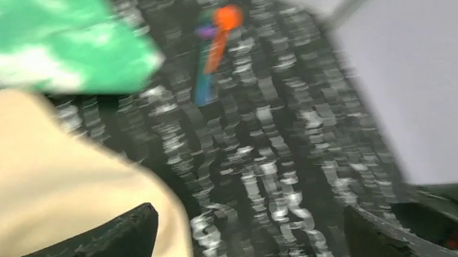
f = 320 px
Which way must you shift to be aligned with the cloth at <60, 186>: left or right? Tell me briefly. For the cloth at <60, 186>, it's left.
Estimate how much forward motion is left before the fingertips draw level with the cloth at <60, 186>. (in cm) Tell me briefly. Approximately 9.6 cm.
